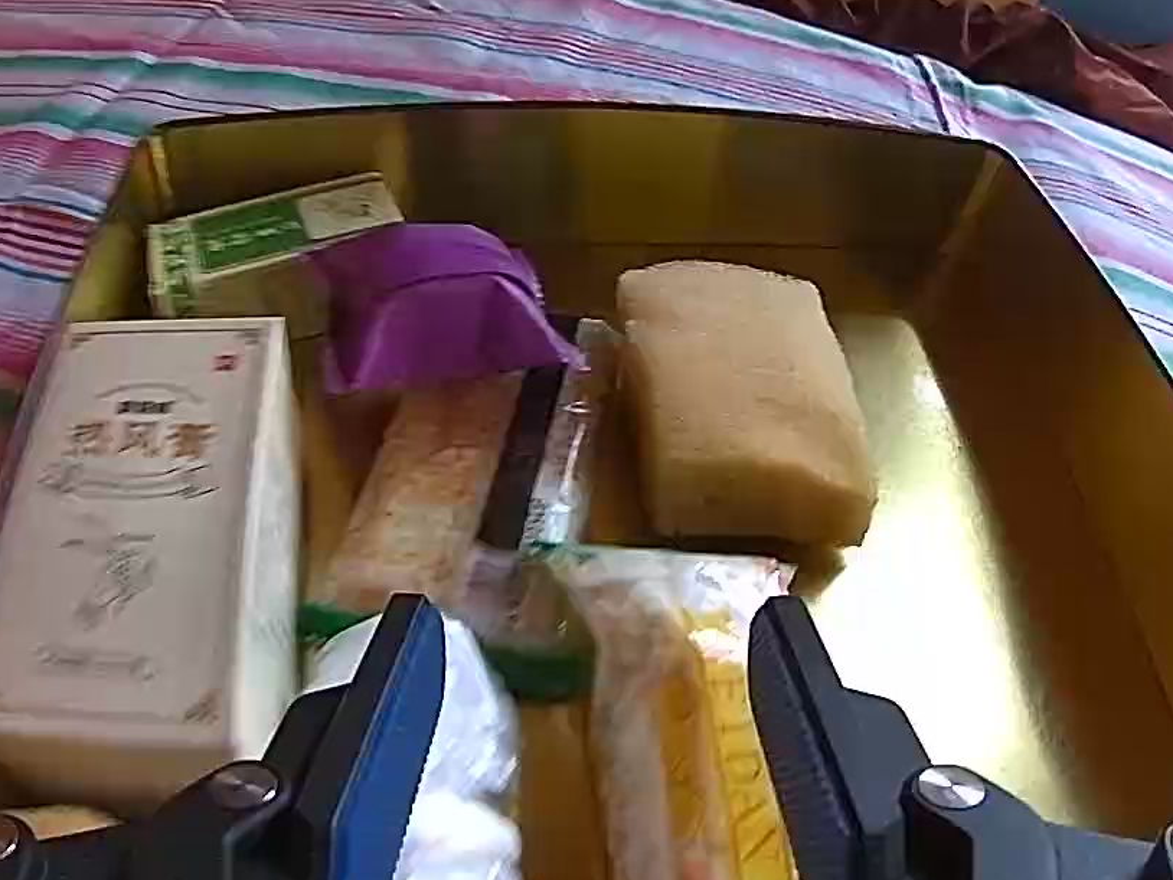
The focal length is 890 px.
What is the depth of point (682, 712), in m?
0.144
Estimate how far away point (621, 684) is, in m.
0.151
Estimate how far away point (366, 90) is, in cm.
32.8
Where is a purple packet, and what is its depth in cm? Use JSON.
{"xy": [425, 301], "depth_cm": 18.9}
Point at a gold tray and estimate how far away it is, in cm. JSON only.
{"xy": [1065, 594], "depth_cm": 21.3}
